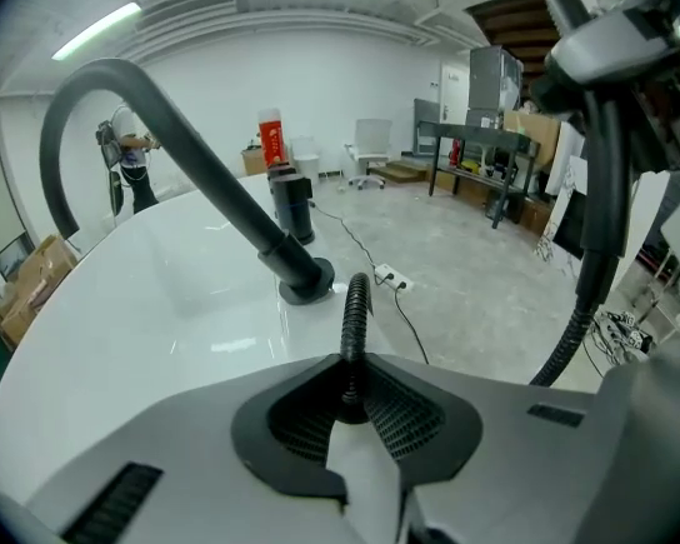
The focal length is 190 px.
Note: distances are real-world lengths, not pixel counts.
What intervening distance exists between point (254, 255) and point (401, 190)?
2209 millimetres

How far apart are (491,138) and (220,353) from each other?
2319mm

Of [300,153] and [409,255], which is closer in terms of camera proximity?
[409,255]

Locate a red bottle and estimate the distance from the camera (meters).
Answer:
(271,143), 0.406 meters

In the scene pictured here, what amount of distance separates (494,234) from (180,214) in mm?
2196

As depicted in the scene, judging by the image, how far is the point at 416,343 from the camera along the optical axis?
72.6 cm

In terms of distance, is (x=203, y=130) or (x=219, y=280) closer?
(x=219, y=280)

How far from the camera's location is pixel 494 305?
32.15 inches

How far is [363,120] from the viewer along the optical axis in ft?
5.986

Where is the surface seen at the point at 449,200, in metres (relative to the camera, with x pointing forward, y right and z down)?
(2.034, 1.355, -0.880)

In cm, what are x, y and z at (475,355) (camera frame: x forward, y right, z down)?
(64.1, 55.2, 35.4)

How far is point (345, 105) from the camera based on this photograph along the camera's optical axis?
2.497 metres

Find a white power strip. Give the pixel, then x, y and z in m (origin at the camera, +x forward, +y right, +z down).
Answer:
(388, 278), at (0.993, 0.258, 0.035)

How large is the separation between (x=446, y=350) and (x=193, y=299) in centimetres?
112.6

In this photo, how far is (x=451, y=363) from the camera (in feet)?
2.087

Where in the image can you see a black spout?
(219, 183)

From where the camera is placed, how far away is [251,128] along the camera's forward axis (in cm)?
232.9

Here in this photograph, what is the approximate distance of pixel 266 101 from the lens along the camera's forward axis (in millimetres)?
2153

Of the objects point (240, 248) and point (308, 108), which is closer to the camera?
point (240, 248)

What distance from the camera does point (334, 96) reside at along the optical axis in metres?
2.363
